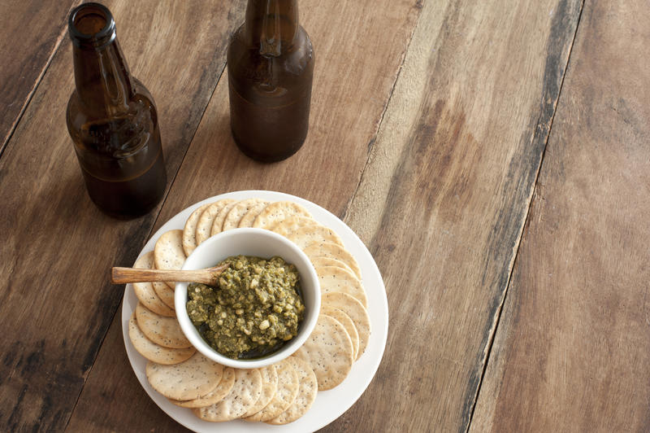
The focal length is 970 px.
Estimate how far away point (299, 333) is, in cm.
62.4
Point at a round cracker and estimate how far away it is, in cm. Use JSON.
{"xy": [328, 352], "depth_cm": 64.7}
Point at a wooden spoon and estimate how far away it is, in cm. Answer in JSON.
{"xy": [166, 275], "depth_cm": 60.6}
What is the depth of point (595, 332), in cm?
75.2
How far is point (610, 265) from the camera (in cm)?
77.2
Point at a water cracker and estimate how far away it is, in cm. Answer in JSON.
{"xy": [213, 393], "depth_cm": 63.0}
